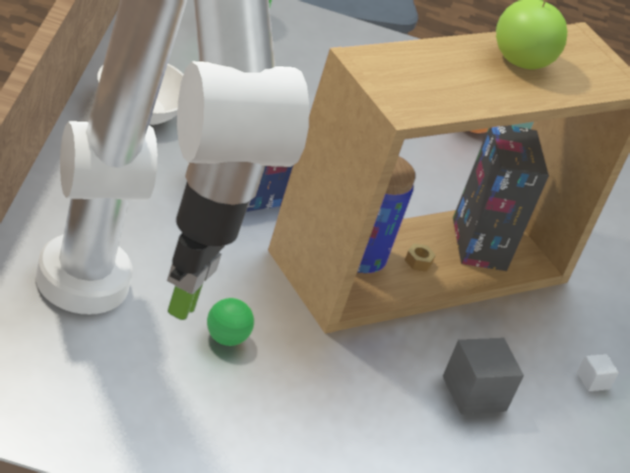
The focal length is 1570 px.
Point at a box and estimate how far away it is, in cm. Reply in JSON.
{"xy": [499, 197], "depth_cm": 195.9}
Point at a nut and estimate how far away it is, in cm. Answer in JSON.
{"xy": [419, 257], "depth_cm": 199.1}
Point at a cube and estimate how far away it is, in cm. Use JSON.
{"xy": [598, 372], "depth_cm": 191.0}
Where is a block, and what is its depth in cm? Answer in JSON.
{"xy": [482, 375], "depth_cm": 180.8}
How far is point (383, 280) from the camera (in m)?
1.966
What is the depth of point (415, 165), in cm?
219.8
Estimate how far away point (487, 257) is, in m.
2.024
